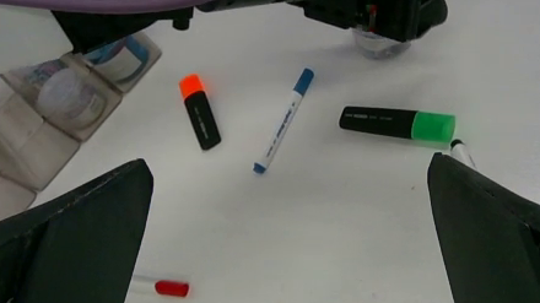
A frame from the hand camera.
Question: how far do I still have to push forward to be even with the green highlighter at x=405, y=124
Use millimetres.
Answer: 177 millimetres forward.

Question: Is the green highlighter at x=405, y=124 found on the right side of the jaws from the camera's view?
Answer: yes

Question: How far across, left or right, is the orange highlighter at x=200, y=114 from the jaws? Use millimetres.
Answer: Around 108 millimetres left.

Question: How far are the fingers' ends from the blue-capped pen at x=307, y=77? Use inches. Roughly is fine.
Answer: 14 inches in a straight line.

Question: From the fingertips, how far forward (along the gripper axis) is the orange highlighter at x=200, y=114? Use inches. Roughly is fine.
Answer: That'd be 10 inches.

